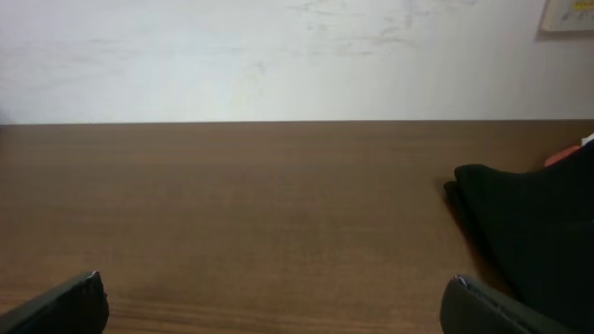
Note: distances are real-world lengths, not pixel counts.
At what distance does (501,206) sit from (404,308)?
0.17 meters

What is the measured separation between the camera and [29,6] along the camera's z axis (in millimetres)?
546

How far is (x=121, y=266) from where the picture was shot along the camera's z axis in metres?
0.34

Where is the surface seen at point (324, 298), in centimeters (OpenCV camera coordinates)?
(2.2, 11.1, 30.8)

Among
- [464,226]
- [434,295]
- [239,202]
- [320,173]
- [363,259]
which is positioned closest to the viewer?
[434,295]

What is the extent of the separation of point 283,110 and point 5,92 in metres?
0.51

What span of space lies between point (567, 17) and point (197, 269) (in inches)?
24.02

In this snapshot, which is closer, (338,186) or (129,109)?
(338,186)

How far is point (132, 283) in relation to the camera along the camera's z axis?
1.058 feet

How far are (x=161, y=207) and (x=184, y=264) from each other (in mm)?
106

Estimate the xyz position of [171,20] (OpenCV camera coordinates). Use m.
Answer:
(-0.198, -0.232, 0.553)

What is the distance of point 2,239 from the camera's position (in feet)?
1.23

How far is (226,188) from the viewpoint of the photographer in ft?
1.49

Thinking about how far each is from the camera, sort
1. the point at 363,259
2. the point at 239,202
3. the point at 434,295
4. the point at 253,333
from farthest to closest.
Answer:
the point at 239,202
the point at 363,259
the point at 434,295
the point at 253,333

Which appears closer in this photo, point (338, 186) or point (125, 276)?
point (125, 276)

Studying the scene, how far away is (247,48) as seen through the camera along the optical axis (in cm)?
57.3

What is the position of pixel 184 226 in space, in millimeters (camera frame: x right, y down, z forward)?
(-124, 65, 391)

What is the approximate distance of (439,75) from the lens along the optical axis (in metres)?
0.59

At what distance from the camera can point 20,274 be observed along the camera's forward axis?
1.085 ft

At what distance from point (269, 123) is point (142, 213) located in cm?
28.7

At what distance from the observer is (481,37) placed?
557 mm

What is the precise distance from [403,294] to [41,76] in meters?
0.67

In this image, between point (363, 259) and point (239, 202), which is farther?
point (239, 202)
